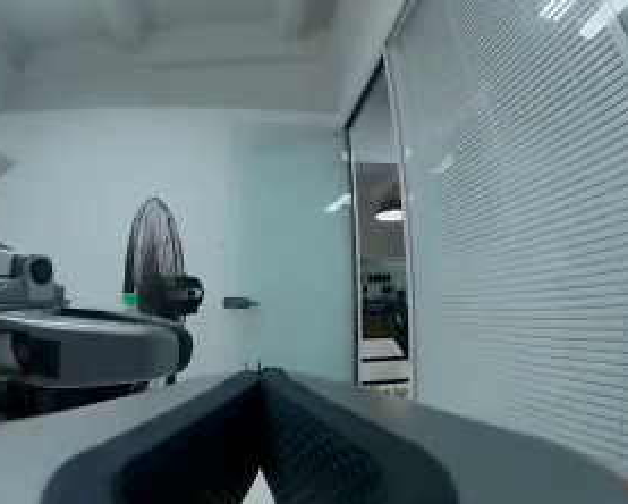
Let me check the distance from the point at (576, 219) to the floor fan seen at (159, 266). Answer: That's roughly 1330 millimetres.
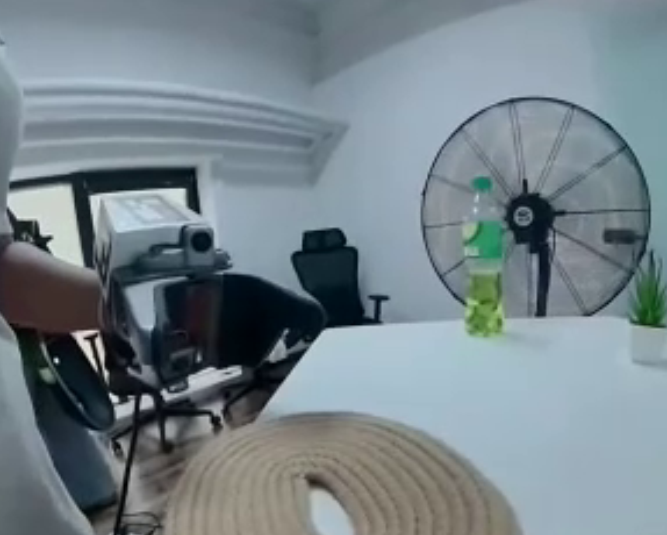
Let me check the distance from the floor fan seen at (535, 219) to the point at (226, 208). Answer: That's roughly 2204 millimetres.
